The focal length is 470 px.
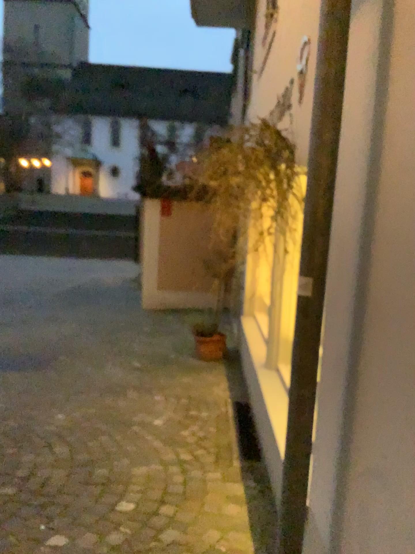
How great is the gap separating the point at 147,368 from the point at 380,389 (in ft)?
13.3

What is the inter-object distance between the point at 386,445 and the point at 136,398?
3269 millimetres

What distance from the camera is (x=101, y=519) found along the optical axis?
231 centimetres

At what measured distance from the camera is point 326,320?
1.37 metres

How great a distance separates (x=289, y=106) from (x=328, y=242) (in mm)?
1673

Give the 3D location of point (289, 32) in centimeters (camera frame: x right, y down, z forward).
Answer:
(51, -145, 285)

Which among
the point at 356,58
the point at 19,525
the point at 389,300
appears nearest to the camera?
the point at 389,300

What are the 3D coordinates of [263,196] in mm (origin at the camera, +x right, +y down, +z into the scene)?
(241, -312, 1975)

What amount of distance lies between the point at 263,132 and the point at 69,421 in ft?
8.48

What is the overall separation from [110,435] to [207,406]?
2.77 ft

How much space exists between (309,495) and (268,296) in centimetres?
154

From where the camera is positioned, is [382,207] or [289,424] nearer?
[382,207]

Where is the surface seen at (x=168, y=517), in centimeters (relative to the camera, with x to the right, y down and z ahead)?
(-19, 121, 231)

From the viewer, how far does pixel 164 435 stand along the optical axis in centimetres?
324

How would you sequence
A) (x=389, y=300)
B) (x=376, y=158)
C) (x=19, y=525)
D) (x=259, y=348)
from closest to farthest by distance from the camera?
1. (x=389, y=300)
2. (x=376, y=158)
3. (x=19, y=525)
4. (x=259, y=348)

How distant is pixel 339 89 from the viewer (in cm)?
129

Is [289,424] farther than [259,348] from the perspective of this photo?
No

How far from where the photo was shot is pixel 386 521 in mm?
970

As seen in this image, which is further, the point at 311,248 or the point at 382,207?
the point at 311,248

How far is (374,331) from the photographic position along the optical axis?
3.60 ft

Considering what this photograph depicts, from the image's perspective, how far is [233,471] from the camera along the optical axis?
8.93 feet

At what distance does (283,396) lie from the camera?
265cm

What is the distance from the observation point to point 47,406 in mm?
3871
